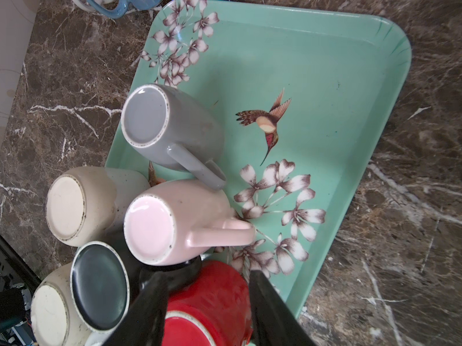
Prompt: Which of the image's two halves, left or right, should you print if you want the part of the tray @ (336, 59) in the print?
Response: right

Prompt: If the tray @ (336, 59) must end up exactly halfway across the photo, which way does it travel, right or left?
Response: left

